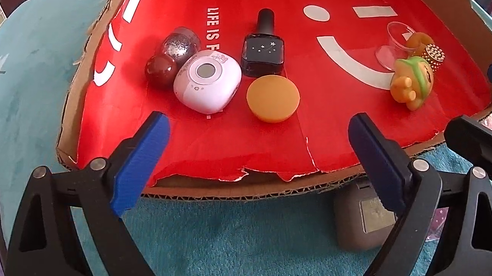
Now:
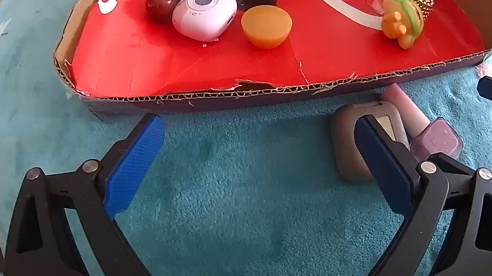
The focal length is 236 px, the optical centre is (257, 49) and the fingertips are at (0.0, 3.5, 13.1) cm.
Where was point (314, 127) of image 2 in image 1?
[318, 203]
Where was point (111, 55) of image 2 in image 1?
[113, 131]
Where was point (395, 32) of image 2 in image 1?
[404, 98]
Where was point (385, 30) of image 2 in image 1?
[394, 94]
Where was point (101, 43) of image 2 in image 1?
[101, 119]
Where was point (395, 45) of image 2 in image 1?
[403, 108]
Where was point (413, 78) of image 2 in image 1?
[419, 149]
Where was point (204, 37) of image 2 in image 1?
[208, 110]
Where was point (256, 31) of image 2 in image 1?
[262, 110]
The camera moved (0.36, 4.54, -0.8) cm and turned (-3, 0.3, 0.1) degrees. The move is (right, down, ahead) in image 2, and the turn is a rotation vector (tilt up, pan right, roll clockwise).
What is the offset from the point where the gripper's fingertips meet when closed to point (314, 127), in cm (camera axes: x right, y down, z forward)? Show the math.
In image 1: (318, 203)
Lens distortion: too large to triangulate
Depth by eye ≈ 14.2 cm
Right of the camera ≈ 3.6 cm
Down from the camera ≈ 5.0 cm
From the fingertips = (right, down, depth) − fingertips = (3.6, 5.0, 14.2) − (0.0, 3.5, 13.1) = (3.6, 1.5, 1.1) cm
If I closed now, would that point be between the fingertips? maybe
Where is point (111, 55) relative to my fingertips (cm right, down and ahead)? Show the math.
In image 1: (113, 131)
Lens distortion: too large to triangulate
Depth by eye ≈ 14.1 cm
Right of the camera ≈ -10.1 cm
Down from the camera ≈ 0.4 cm
From the fingertips = (right, down, depth) − fingertips = (-10.1, 0.4, 14.1) − (0.0, 3.5, 13.1) = (-10.1, -3.1, 1.0) cm
If I closed now, would that point be between the fingertips? no
